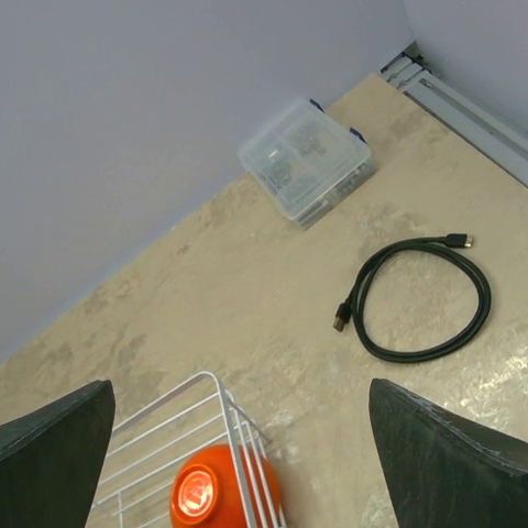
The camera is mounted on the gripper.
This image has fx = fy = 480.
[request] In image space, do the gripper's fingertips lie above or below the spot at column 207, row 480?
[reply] Above.
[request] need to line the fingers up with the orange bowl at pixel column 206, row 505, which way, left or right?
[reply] Left.
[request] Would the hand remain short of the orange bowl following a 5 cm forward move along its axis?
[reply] Yes.
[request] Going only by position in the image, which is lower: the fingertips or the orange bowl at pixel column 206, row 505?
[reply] The orange bowl at pixel column 206, row 505.
